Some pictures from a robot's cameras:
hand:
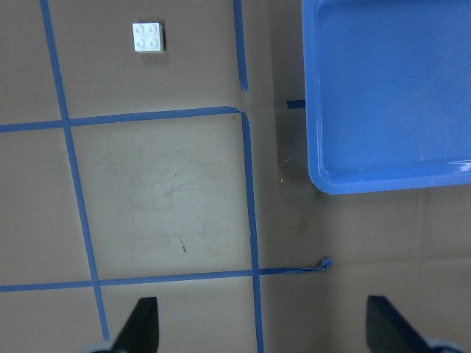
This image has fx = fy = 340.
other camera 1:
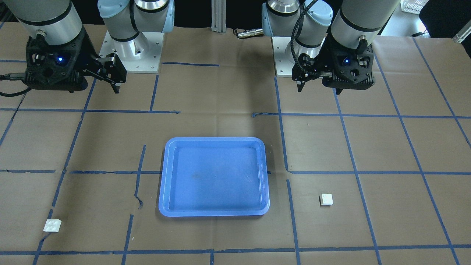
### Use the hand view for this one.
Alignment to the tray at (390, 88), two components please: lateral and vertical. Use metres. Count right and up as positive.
+0.185, +0.141

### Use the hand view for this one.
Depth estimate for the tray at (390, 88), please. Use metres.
0.444

